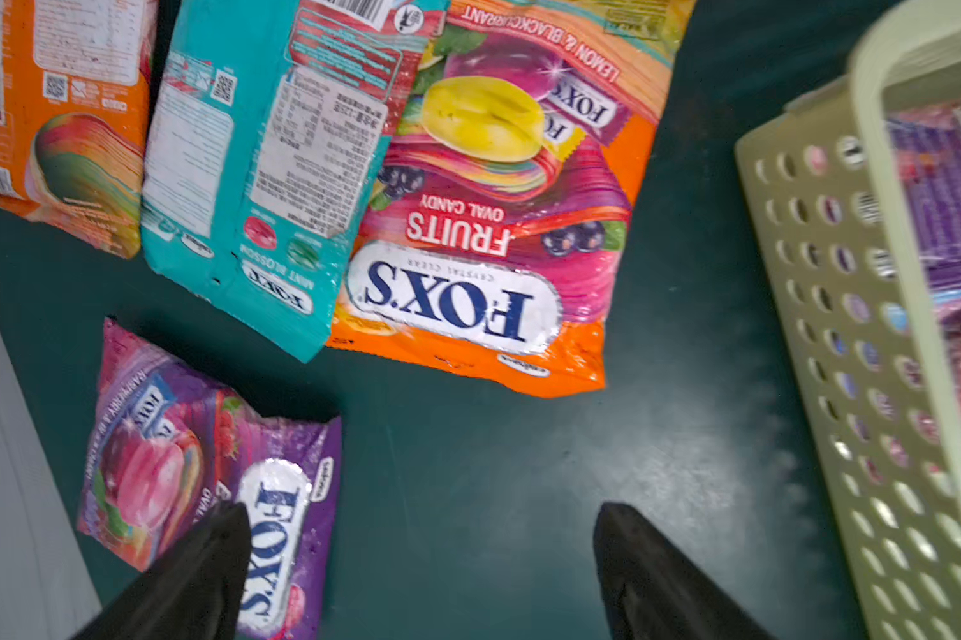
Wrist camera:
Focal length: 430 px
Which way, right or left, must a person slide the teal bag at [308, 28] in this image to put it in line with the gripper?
Right
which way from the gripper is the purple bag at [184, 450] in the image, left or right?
Left
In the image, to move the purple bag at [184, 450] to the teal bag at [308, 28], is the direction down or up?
Up
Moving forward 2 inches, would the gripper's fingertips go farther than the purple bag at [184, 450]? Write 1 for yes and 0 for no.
0
